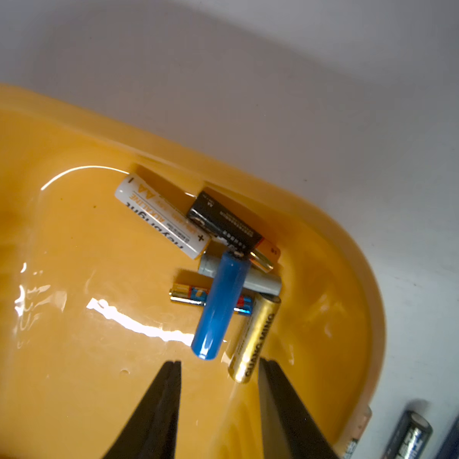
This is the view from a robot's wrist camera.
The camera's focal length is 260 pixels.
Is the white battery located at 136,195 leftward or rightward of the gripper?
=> Left.
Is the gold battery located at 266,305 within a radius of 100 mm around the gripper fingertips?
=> Yep.
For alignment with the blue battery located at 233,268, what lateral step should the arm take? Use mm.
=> Right by 7 mm.
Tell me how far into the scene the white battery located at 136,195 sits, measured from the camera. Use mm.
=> 118 mm.
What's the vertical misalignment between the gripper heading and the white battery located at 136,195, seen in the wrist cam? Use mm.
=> Up by 48 mm.
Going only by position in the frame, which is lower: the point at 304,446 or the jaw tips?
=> The point at 304,446.
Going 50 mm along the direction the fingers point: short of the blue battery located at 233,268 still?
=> Nope.
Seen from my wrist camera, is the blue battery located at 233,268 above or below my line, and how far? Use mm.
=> Up by 19 mm.
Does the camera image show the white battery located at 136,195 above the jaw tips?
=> Yep.
